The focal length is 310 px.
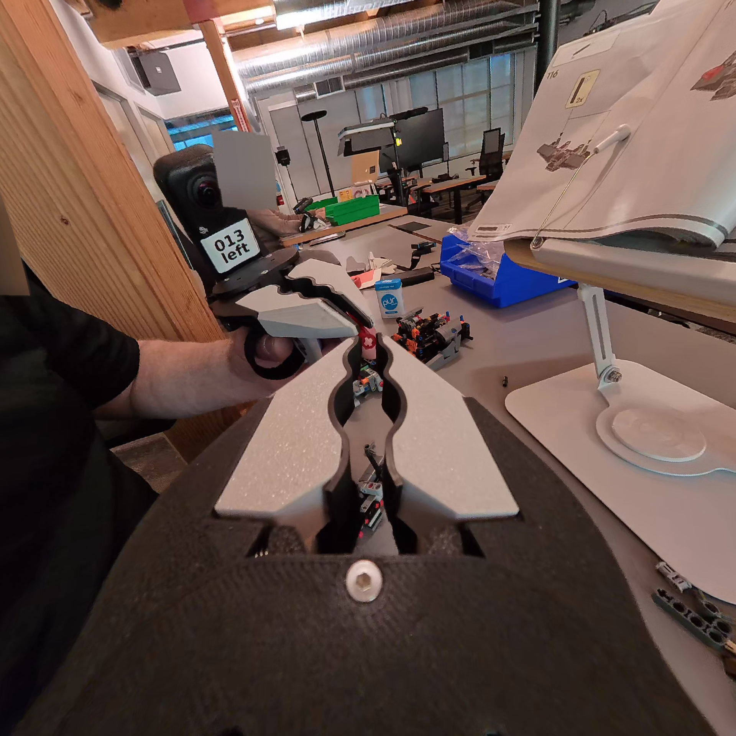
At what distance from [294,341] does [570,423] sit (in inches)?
11.19

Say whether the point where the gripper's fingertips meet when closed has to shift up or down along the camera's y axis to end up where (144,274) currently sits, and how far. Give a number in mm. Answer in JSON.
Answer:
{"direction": "up", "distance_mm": 149}

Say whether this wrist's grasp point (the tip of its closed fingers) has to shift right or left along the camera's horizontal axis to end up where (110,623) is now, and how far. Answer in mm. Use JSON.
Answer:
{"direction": "left", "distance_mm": 40}

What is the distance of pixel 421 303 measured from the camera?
2.155 ft

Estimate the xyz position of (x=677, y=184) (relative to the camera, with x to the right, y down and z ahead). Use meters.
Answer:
(0.168, -0.100, 0.168)

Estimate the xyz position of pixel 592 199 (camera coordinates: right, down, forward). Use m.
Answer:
(0.166, -0.124, 0.228)

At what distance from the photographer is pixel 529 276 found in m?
0.527

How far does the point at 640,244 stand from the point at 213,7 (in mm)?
5666

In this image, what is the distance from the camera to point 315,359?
7.63 inches

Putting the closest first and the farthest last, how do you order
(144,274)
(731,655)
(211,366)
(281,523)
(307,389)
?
(281,523)
(307,389)
(731,655)
(211,366)
(144,274)

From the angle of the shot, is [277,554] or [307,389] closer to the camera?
[277,554]

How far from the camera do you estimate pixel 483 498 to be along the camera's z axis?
0.066m

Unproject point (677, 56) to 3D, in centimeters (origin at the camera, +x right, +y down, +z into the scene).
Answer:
(22.1, -22.2, 22.0)

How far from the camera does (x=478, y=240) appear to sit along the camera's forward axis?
340 millimetres

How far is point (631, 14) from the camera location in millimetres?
4238

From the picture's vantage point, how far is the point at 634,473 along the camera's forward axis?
10.04 inches

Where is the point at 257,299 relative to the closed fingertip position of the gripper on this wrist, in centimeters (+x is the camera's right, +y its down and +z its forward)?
(-7.0, -2.8, 4.0)

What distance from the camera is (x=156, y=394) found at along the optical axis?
15.33 inches

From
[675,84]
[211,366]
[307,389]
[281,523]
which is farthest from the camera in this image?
[211,366]

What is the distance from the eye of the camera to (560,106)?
0.964ft

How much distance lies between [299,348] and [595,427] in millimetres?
288

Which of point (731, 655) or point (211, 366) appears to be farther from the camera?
point (211, 366)

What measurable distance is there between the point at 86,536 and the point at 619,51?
56.4 centimetres

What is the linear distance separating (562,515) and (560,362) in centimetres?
39.6

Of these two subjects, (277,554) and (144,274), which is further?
(144,274)

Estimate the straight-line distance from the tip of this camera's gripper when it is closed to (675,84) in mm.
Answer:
272

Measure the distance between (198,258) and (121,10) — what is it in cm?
426.2
